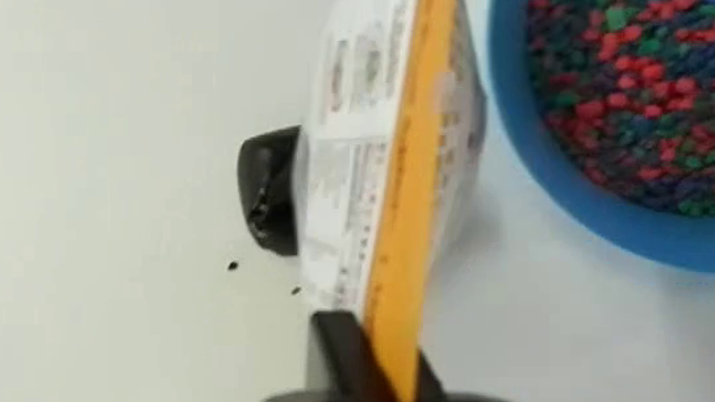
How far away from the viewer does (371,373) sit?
144mm

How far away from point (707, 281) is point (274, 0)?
22.7cm

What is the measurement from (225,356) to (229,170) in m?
0.090

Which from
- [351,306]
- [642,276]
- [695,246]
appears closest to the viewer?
[351,306]

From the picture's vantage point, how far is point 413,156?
0.159m

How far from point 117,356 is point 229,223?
86 millimetres

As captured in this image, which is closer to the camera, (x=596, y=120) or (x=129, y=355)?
(x=596, y=120)

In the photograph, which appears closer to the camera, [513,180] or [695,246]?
[695,246]

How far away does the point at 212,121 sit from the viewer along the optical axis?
46.3 centimetres

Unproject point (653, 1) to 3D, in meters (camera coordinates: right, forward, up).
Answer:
(0.111, 0.408, 0.076)

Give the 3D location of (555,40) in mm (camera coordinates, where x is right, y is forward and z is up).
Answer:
(76, 415, 64)

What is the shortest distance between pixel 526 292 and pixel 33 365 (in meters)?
0.239

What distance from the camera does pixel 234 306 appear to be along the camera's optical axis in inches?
17.95

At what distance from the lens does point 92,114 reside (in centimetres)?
46.9

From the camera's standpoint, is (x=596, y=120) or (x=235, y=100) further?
(x=235, y=100)

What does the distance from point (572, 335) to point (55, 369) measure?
9.60 inches

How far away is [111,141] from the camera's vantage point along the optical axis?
467 millimetres

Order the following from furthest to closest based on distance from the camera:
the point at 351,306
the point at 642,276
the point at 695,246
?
the point at 642,276, the point at 695,246, the point at 351,306

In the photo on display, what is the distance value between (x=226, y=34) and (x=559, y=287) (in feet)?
0.628

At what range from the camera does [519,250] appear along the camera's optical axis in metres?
0.447

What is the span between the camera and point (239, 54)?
0.464 m

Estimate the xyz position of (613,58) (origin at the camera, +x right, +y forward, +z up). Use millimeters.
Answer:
(98, 413, 55)

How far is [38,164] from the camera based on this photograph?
1.542 ft
